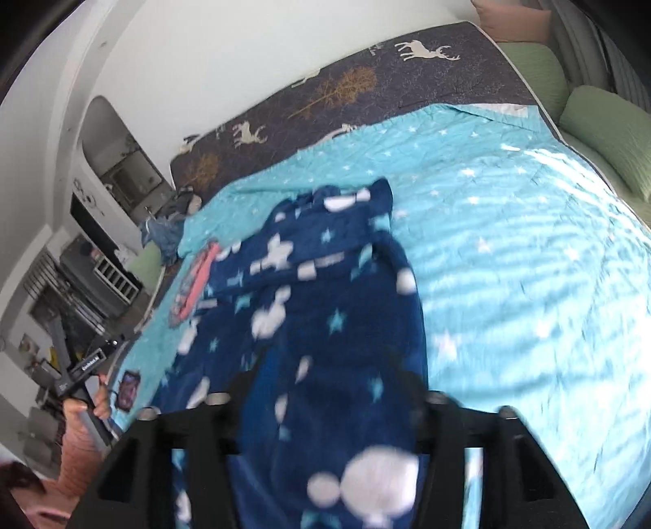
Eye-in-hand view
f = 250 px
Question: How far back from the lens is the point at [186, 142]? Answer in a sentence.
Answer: Its depth is about 1.239 m.

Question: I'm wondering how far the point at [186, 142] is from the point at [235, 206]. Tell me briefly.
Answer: Around 0.807 m, point to point.

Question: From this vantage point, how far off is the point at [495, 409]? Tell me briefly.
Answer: Approximately 0.153 m.

